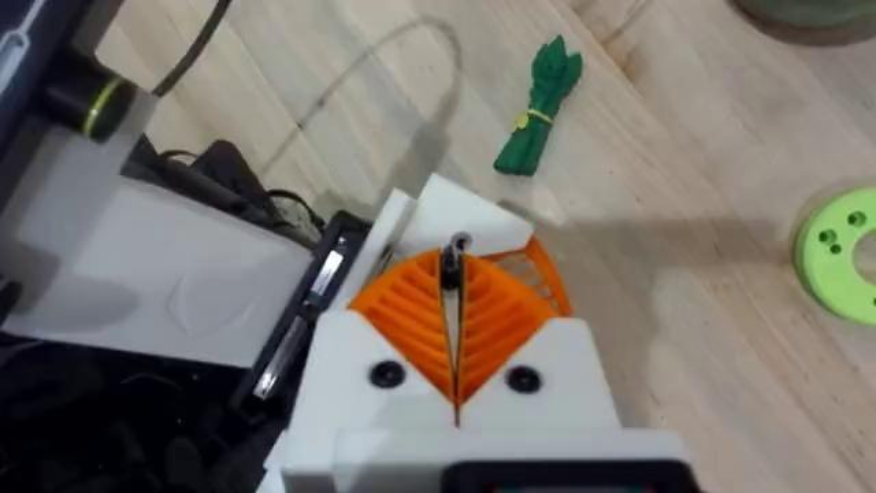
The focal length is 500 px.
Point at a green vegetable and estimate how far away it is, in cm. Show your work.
Pixel: (538, 107)
Edges: (506, 174), (566, 49)
Size in pixels = √((566 - 506)² + (174 - 49)²) = 139 px
Real size ≈ 9.6 cm
Depth = focal length × real size / size in pixels = 500 × 9.6 / 139 = 34.5 cm
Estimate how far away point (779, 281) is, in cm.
34.2
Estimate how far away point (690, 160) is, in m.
0.35
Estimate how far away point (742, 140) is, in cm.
34.5
